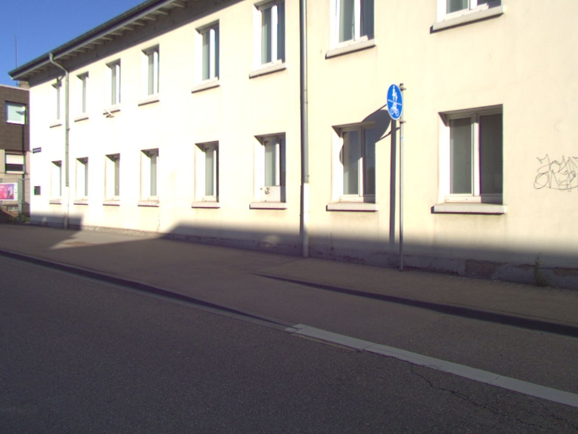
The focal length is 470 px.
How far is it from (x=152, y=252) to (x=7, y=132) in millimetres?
20799

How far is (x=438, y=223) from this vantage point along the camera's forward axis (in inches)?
324

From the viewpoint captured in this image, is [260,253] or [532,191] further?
[260,253]

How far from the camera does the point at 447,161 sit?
8353mm

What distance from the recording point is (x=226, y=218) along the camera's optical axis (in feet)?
37.9

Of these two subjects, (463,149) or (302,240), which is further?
(302,240)

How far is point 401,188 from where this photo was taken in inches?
339

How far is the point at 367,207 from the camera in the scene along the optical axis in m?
9.00

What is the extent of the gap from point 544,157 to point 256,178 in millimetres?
5937

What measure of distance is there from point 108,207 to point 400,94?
1067cm

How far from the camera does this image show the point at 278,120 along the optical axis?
1041 centimetres

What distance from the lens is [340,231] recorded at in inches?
373

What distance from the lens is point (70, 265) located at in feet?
30.0

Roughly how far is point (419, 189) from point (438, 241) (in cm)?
92

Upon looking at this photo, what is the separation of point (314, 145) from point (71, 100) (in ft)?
38.1

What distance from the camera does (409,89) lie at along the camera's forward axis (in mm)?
8425

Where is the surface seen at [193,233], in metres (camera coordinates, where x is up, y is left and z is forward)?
(-0.42, 2.57, 12.45)

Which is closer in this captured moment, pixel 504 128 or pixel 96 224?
pixel 504 128

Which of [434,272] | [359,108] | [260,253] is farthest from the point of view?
[260,253]

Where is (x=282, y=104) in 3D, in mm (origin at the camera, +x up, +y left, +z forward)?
(2418, 147, 10306)

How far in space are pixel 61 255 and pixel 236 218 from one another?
13.6 feet

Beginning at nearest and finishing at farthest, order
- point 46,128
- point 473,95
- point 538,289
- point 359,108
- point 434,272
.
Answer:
point 538,289 < point 473,95 < point 434,272 < point 359,108 < point 46,128

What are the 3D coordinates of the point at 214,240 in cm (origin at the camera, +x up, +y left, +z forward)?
(-58, 189, 1186)
